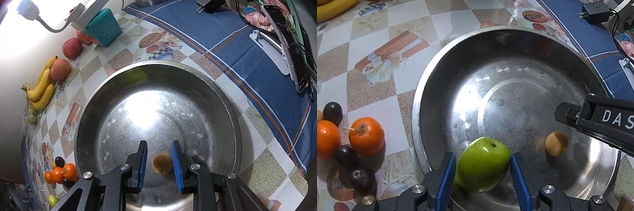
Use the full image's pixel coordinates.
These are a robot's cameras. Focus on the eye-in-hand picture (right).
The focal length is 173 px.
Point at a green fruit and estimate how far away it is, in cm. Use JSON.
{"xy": [482, 164], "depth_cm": 10.9}
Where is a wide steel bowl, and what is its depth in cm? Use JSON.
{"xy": [422, 110], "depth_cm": 14.0}
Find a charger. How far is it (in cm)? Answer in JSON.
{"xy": [596, 11], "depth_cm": 28.5}
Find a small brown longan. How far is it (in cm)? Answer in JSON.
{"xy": [556, 144], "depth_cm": 15.9}
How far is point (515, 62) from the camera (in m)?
0.214
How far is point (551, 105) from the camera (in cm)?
19.9
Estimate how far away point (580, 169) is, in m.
0.170
